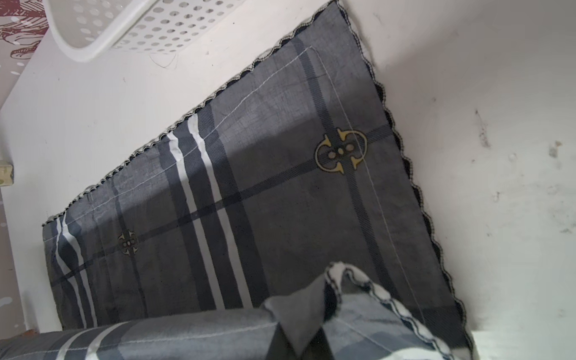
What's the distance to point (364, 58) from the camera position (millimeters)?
190 millimeters or so.
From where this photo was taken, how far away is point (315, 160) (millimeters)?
Estimated at 218 millimeters.
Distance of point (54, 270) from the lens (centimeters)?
49.6 centimeters, roughly.
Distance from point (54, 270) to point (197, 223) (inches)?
Around 14.9 inches, point to point.
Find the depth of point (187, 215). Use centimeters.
It's 30.2 centimeters away.
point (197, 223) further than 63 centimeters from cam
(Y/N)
N.
